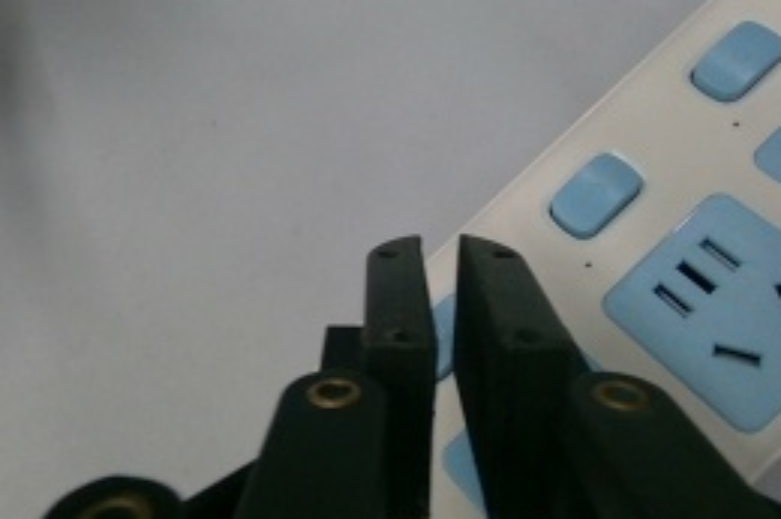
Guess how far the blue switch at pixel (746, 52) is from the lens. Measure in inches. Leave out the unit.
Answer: 5.3
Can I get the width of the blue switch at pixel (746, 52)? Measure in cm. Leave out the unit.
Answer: 1.1
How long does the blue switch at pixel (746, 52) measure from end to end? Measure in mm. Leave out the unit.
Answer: 18
